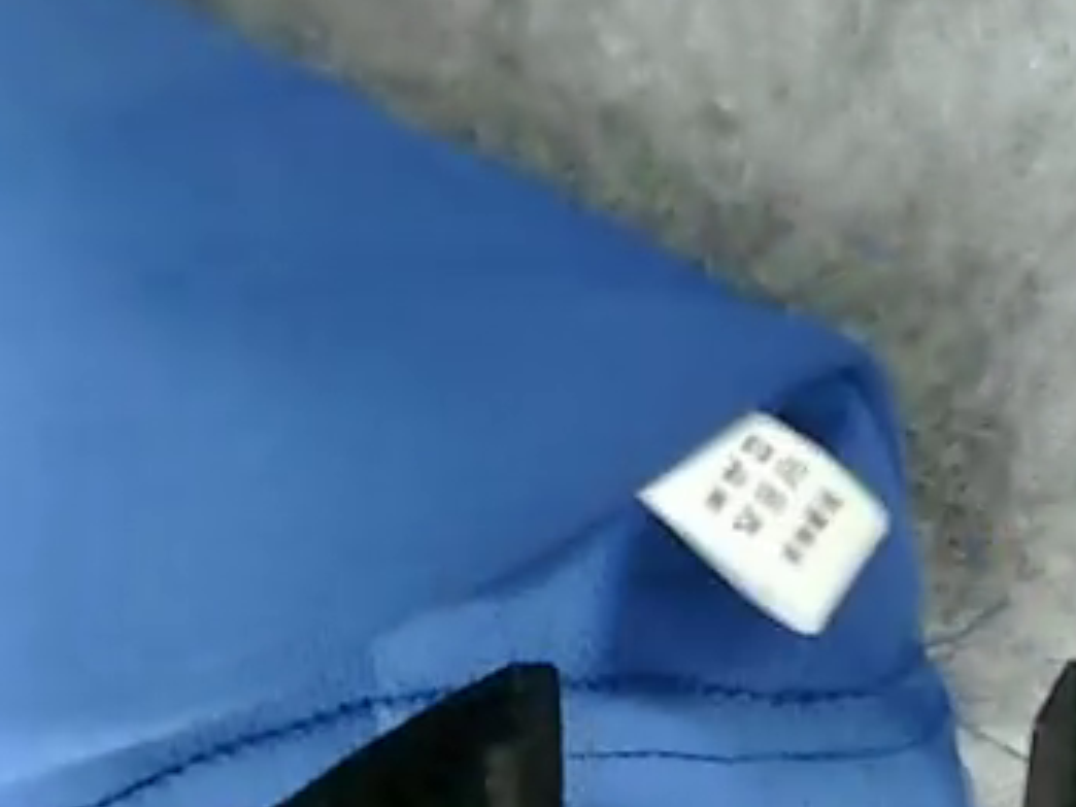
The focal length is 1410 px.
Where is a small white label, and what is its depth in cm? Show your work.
Location: (768, 520)
Endpoints: (704, 448), (851, 585)
Apparent span = sqrt((851 - 704)^2 + (585 - 448)^2) = 201 px
True span: about 1.6 cm
Depth = focal length * true span / apparent span = 1410 * 1.6 / 201 = 11.2 cm
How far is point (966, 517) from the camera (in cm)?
13.2
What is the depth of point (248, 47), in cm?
11.3
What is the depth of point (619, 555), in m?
0.131
